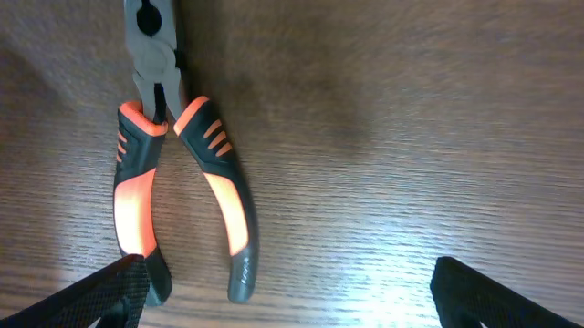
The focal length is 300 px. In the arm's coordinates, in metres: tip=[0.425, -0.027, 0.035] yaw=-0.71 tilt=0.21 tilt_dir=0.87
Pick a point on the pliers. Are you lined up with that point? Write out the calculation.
Pliers: pixel (152, 42)
Going straight down, the gripper lands at: (289, 216)
Offset right in the picture ≈ -0.051 m
Offset up in the picture ≈ 0.075 m
Picture right, in the arm's axes = (cos(yaw), sin(yaw)) = (cos(-0.71), sin(-0.71)) = (0.758, -0.652)
Picture up, in the arm's axes = (-sin(yaw), cos(yaw)) = (0.652, 0.758)
Move = offset right · picture right + offset up · picture up = -0.051 · (0.758, -0.652) + 0.075 · (0.652, 0.758) = (0.010, 0.090) m
New position = tip + move = (0.425, -0.027) + (0.010, 0.090) = (0.435, 0.063) m
Distance to move = √(0.010² + 0.090²) = 0.091 m
Lined up (within 0.02 m)? 0.091 ≥ 0.02, so no
